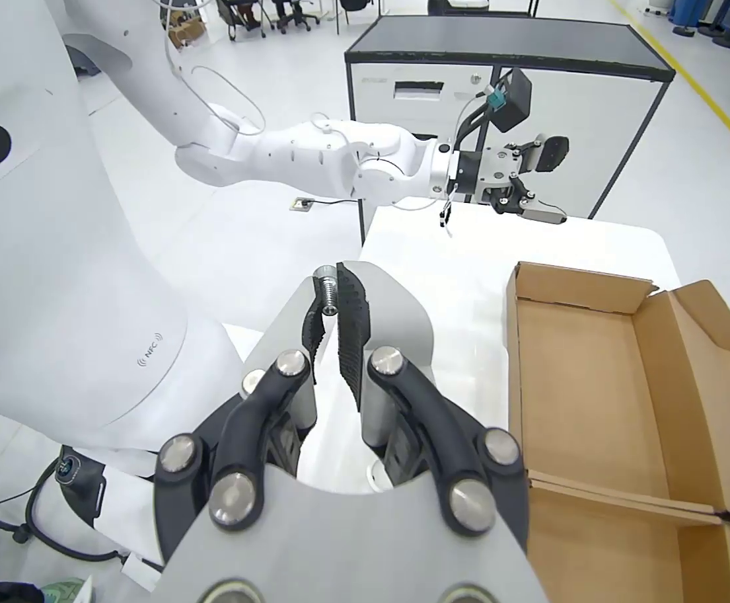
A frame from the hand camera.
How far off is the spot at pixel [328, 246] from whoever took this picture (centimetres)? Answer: approximately 152.8 centimetres
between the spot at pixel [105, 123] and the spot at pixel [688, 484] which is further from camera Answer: the spot at pixel [105, 123]
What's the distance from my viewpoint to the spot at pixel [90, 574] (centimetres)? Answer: approximately 90.2 centimetres
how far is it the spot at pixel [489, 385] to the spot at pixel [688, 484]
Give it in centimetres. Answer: approximately 25.6 centimetres
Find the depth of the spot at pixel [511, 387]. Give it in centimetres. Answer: approximately 46.2 centimetres
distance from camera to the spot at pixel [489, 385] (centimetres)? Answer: approximately 47.9 centimetres
